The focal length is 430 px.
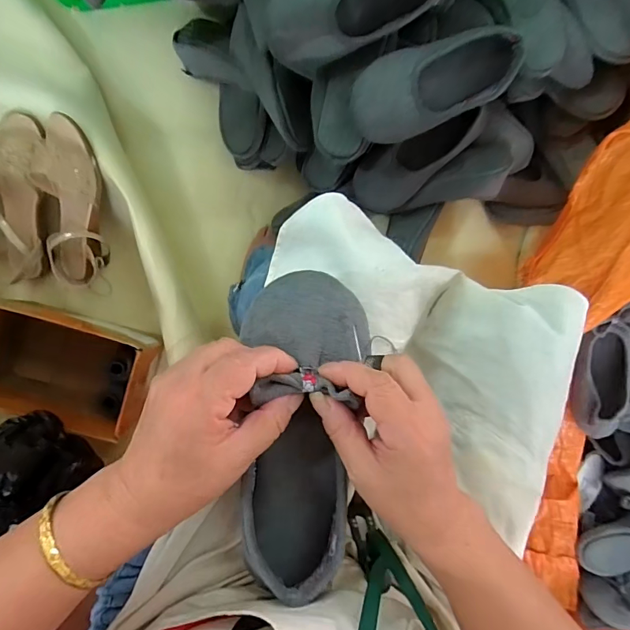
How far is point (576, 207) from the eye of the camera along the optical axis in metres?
0.617

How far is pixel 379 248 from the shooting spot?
36.2 centimetres

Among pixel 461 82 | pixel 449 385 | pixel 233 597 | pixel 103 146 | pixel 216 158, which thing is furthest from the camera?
pixel 216 158

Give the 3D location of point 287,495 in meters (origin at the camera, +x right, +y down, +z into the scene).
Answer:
(-0.021, 0.137, 0.327)

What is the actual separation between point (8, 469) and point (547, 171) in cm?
93.2

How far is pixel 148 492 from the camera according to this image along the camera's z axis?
24.0 cm

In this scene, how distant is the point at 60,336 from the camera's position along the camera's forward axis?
0.717m

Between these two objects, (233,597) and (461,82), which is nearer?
(233,597)

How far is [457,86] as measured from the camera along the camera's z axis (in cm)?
56.6

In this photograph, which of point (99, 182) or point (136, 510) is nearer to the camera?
point (136, 510)

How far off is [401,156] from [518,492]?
1.647 feet

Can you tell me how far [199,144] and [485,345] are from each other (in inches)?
23.40

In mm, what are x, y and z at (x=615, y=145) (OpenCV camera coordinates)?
(401, -226, 572)

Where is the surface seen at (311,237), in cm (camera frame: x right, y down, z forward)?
(-0.3, -6.5, 36.0)

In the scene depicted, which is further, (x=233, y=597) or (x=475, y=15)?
(x=475, y=15)

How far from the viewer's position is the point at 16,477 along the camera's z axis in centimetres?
49.1

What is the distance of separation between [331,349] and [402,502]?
107 millimetres

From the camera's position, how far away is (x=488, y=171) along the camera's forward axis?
697mm

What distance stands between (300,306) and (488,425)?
20.4cm

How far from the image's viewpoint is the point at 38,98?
63.3 cm

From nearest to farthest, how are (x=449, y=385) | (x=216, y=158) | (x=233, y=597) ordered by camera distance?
(x=233, y=597) → (x=449, y=385) → (x=216, y=158)

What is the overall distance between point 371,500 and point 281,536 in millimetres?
95

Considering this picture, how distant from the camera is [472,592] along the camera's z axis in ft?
0.867
